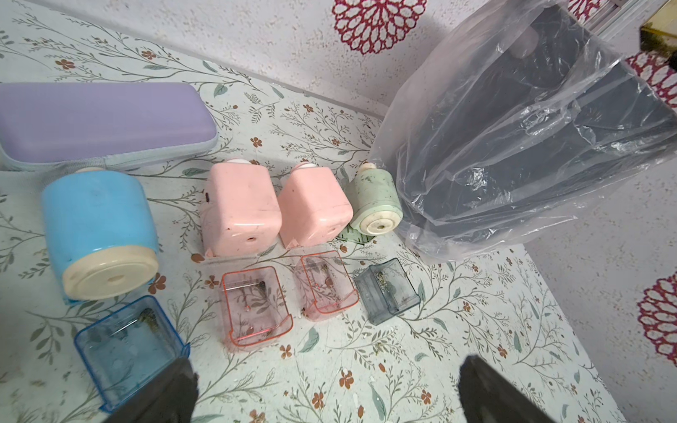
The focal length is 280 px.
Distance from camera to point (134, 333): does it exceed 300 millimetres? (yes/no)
No.
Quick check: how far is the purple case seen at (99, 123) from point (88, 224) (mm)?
124 millimetres.
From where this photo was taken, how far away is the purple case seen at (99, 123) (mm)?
236 millimetres.
